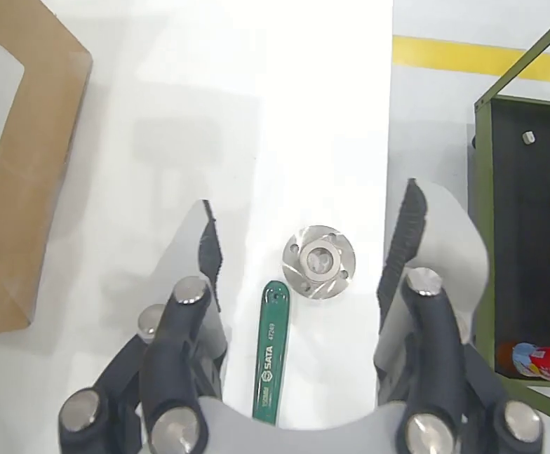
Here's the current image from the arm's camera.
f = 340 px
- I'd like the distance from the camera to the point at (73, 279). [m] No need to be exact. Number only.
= 0.28
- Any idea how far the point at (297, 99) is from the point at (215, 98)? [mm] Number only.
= 70
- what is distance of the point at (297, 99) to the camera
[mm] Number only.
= 285
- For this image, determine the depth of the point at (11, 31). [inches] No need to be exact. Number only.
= 9
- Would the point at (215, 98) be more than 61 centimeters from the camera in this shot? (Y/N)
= N.
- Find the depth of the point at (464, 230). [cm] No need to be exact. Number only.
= 9
